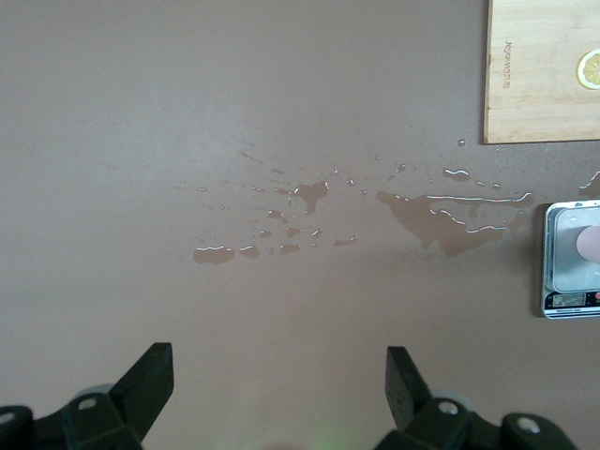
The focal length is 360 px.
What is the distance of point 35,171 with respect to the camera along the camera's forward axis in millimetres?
617

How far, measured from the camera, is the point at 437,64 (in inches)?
22.75

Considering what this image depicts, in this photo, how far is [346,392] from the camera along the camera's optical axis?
68.1cm

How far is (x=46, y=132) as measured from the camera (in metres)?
0.605

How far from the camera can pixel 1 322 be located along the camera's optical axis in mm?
666

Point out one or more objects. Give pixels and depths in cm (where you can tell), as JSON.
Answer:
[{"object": "pink cup", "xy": [591, 244]}, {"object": "cutting board", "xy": [543, 70], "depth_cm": 56.9}, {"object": "scale", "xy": [574, 262], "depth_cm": 59.3}]

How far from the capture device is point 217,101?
1.946ft

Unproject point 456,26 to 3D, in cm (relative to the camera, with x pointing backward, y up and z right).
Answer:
(-56.8, 31.9, 24.1)

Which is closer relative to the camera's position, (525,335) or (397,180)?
(397,180)

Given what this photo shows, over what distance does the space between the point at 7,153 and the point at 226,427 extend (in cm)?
62.9

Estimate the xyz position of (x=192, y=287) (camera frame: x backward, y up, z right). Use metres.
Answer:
(-0.651, -0.105, -0.198)

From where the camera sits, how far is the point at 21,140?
608 mm

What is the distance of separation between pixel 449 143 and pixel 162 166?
1.580 ft

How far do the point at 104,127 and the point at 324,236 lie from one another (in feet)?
1.356

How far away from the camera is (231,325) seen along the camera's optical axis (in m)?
0.662

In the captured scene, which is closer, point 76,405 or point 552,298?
point 76,405

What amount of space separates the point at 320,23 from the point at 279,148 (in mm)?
204
